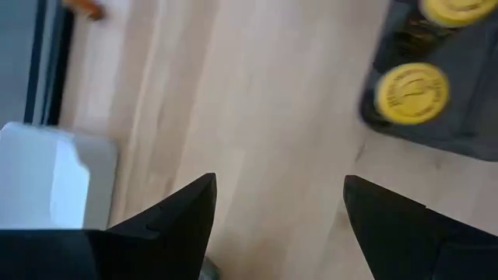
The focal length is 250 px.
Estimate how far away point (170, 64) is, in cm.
37.6
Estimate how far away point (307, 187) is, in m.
0.342
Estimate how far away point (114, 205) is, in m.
0.420
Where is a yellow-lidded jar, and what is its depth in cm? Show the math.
Pixel: (412, 93)
Edge pixels: (412, 63), (412, 124)
Span in the image = 124 − 63 = 61 px
Real span ≈ 4.9 cm
Distance = focal length × real span / span in the image = 250 × 4.9 / 61 = 20.1 cm
